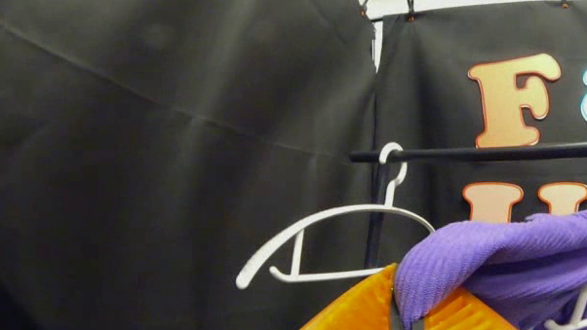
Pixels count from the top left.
**What is the depth value of the black rail seen at <567, 150> (centimeters)?**
20.5 cm.

**Given the spot at pixel <242, 317> and the spot at pixel <176, 25>, return the one closer to the camera.**
The spot at pixel <176, 25>.

**distance the black rail seen at <567, 150> and the spot at pixel <307, 115>
(in centimeters)**
52.0 cm.

**Check whether the distance from the camera to the spot at pixel <307, 115> is below 50 cm. Write 1 for yes and 0 for no.**
0

**From this vantage point, how far off is the spot at pixel <272, 228> (centimeters)?**
57.4 cm.

